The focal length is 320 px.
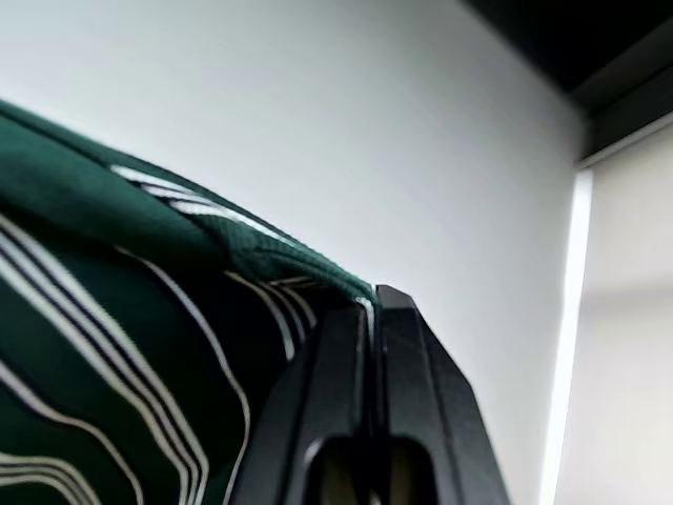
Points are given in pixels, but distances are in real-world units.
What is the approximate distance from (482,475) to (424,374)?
1.8 cm

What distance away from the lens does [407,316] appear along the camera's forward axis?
74 mm

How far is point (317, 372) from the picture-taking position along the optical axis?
64mm

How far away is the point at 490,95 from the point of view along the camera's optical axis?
0.963 meters

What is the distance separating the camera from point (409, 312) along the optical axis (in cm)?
7.5

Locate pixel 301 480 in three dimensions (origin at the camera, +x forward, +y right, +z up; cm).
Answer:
(5.2, -0.6, -3.4)

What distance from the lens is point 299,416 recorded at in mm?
60

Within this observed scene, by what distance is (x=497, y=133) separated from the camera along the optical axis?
956 mm

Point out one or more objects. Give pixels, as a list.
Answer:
- T-shirt (125, 317)

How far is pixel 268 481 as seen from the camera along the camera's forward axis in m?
0.051

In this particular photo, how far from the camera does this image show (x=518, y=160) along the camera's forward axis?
3.196ft

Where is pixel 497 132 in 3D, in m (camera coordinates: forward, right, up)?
(0.957, 0.476, 0.415)

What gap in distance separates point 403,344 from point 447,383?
0.011 metres
